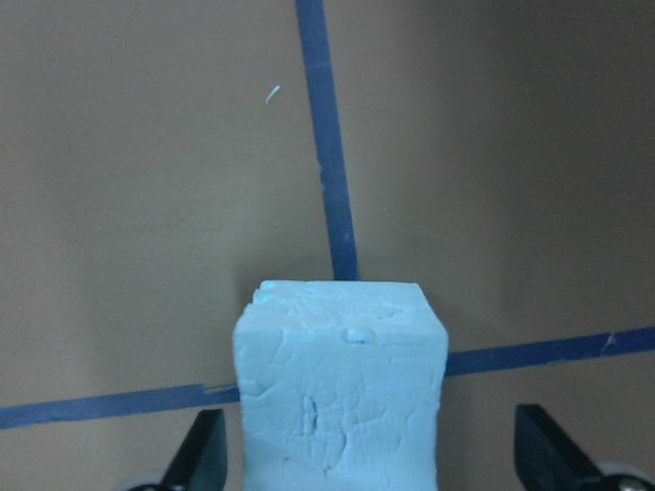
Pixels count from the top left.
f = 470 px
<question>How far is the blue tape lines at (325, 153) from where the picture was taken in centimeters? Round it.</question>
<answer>18 cm</answer>
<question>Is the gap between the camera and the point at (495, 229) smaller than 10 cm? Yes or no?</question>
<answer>no</answer>
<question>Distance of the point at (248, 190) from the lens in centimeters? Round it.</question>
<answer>18 cm</answer>
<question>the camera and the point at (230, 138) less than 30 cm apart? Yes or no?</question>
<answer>yes</answer>
